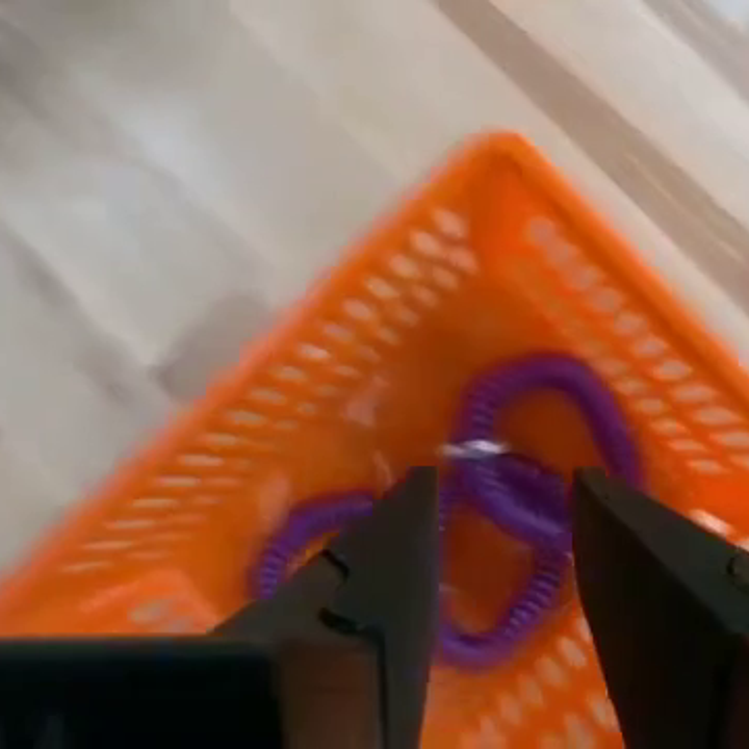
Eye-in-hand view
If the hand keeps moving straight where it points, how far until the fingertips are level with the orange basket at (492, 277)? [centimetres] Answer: 8.8 cm
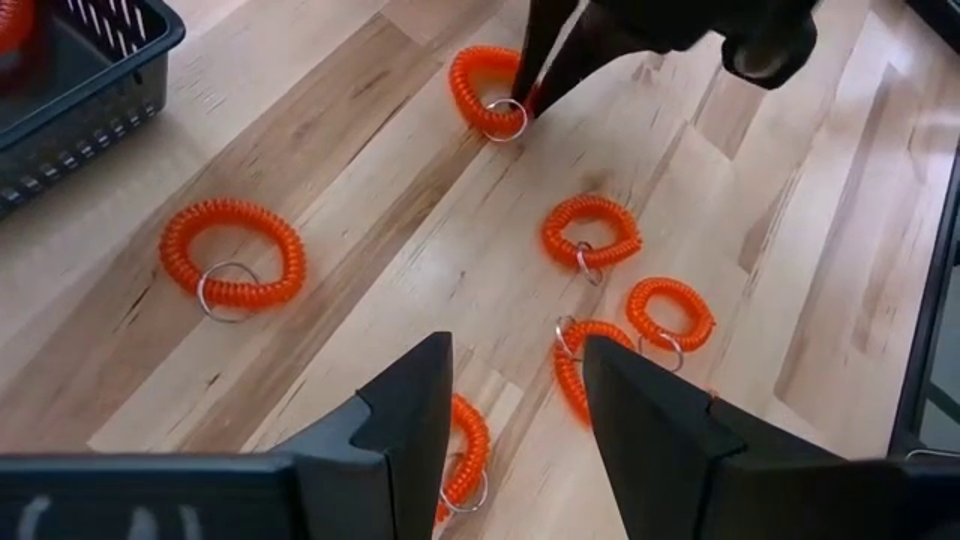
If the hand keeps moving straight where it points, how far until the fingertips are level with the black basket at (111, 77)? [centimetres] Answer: 7.2 cm
